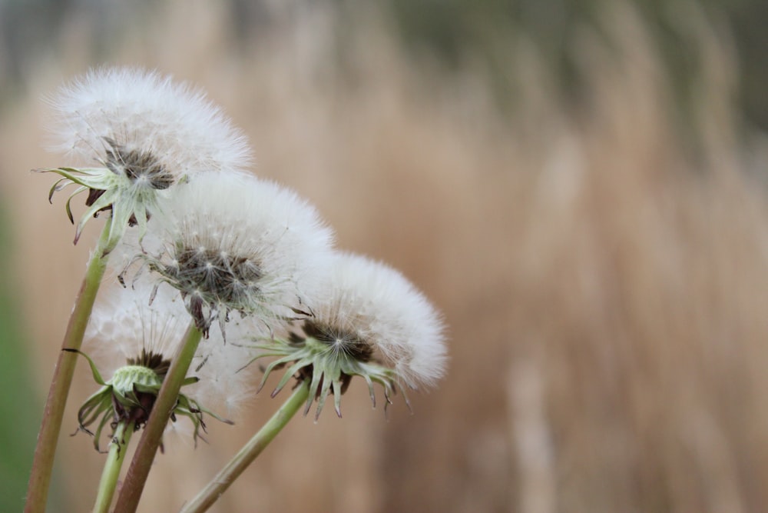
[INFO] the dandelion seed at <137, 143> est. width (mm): 38
